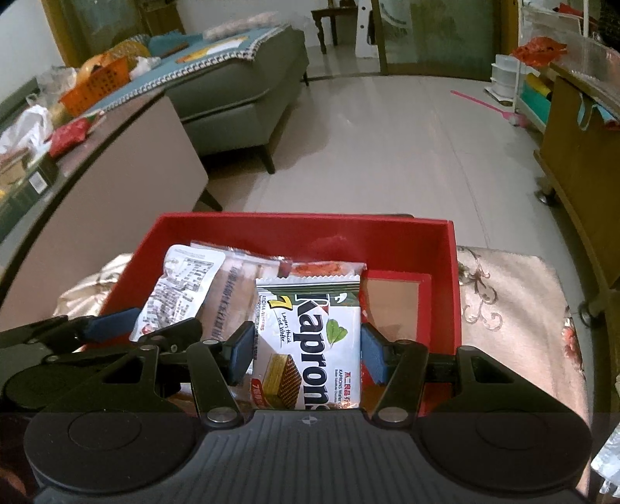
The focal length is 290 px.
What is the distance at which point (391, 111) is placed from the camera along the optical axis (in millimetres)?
981

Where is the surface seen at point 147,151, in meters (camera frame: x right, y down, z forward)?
(-0.319, -0.220, 0.475)

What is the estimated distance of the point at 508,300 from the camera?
0.212m

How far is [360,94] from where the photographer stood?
113.4 cm

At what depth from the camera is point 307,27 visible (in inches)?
74.45

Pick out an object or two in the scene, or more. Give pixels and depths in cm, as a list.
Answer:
- grey sofa (240, 85): 58.3 cm
- cream patterned cloth (515, 310): 20.4 cm
- red box (452, 279): 16.7 cm

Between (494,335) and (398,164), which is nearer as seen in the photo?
(494,335)

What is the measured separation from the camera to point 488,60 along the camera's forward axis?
102.1cm

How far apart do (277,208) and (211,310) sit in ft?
1.880

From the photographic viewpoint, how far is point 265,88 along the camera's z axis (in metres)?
0.623

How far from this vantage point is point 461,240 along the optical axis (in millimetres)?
573

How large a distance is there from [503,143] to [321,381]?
102.5 centimetres

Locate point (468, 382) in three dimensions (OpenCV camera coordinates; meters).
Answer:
(0.042, 0.032, 0.064)

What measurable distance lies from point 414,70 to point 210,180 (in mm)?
1210

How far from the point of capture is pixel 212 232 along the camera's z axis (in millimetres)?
267

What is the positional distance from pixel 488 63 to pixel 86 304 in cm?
182.7

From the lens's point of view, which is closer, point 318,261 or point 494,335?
point 494,335

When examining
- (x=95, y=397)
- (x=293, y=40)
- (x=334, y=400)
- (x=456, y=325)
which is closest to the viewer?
(x=95, y=397)
